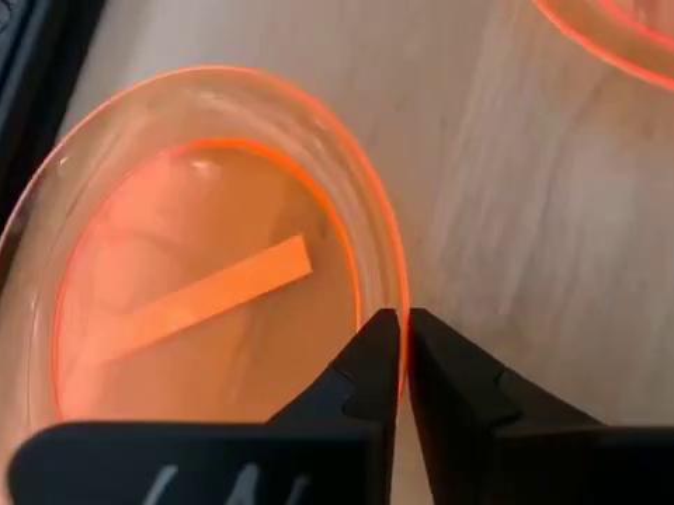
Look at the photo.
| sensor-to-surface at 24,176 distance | 7.3 inches |
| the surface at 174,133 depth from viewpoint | 6.2 inches |
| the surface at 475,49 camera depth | 4.8 inches |
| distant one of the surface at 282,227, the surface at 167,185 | the surface at 167,185 |
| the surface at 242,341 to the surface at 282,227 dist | 1.4 inches |
